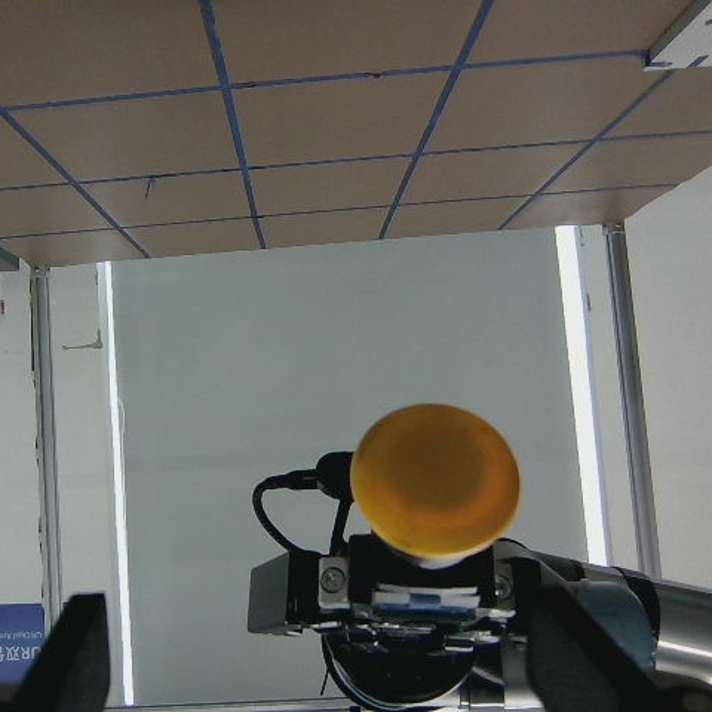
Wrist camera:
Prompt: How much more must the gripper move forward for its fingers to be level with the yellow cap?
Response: 1.0 centimeters.

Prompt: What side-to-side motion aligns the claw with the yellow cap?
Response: Right by 3.0 centimeters.

